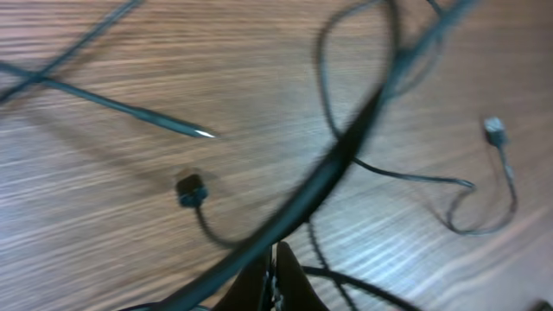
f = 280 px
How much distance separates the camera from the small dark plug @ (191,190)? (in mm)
Along the camera's viewing axis, the small dark plug @ (191,190) is 166 mm out.
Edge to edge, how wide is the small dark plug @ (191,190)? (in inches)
The small dark plug @ (191,190) is roughly 0.7 in across.
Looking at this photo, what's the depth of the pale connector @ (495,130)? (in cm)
From the lens, the pale connector @ (495,130) is about 30.5 cm away.
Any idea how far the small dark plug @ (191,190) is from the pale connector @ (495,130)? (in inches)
distance from the small dark plug @ (191,190) to the pale connector @ (495,130) is roughly 12.9 in
